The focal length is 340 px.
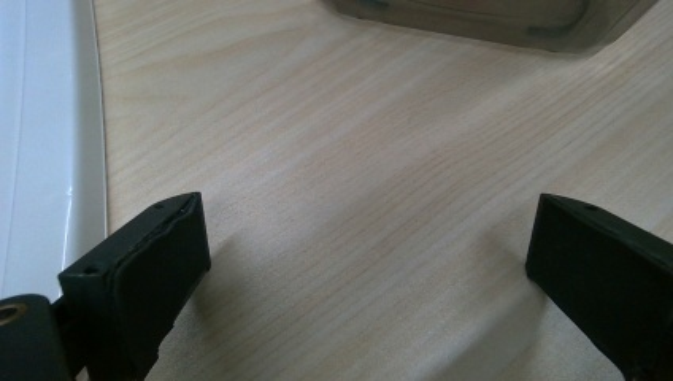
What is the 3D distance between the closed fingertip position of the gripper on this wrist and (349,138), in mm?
25

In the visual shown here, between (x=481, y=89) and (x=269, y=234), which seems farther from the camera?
(x=481, y=89)

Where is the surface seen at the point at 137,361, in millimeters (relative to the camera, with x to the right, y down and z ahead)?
(-35, 30, 60)

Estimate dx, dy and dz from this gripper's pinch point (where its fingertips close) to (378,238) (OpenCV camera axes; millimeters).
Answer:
(2, 8, -11)

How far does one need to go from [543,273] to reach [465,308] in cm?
2.2

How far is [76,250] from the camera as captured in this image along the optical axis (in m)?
0.091

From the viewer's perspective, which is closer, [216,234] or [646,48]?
[216,234]

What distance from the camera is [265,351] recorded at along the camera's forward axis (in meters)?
0.088

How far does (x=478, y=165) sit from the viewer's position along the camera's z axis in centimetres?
11.2

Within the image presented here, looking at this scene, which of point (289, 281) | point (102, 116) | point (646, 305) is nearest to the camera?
point (646, 305)

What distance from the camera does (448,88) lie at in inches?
5.02

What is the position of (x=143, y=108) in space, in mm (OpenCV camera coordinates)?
(-70, -30, 125)

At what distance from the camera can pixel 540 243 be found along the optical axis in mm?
81

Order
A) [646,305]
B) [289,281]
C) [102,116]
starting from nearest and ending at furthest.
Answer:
[646,305], [289,281], [102,116]

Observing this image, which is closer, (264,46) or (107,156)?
(107,156)

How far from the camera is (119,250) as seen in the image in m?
0.061

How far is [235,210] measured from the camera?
10.7 cm

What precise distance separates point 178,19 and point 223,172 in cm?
8.1

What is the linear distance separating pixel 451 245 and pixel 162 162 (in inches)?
3.78

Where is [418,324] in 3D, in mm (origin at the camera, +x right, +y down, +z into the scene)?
(22, 36, 91)

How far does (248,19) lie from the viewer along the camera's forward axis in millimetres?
145

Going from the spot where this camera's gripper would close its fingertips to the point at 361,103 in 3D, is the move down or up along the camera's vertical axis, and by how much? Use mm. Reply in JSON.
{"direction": "up", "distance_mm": 38}

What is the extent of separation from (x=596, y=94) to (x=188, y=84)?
0.151m

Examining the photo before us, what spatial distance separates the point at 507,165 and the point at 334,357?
0.080 m

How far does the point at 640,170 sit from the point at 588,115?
0.025m

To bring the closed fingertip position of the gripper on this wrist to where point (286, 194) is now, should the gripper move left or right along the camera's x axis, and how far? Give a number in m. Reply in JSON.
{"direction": "left", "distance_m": 0.026}

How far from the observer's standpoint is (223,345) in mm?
89
